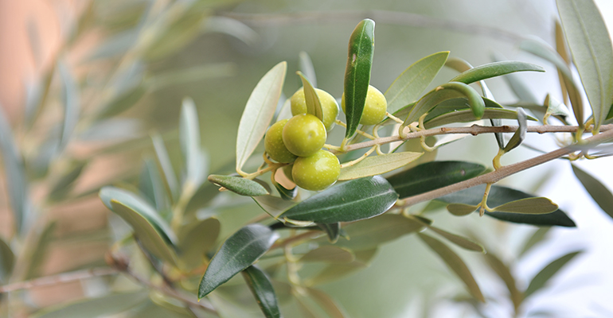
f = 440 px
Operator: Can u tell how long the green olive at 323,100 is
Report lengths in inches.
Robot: I'd say 0.8 in.
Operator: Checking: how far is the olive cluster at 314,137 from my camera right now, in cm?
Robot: I'd say 15.9 cm.
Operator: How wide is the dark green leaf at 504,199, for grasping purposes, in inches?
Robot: Roughly 0.6 in.
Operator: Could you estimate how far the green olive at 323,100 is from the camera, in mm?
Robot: The depth is 177 mm.
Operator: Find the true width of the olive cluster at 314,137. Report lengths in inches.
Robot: It measures about 1.8 in.
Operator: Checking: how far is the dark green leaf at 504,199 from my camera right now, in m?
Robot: It's roughly 0.212 m from the lens.
